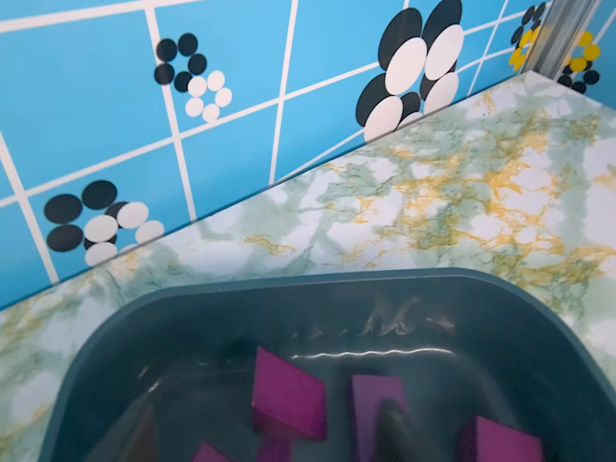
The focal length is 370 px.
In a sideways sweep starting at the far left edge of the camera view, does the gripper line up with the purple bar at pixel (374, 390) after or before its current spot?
after
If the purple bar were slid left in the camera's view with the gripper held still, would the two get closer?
yes
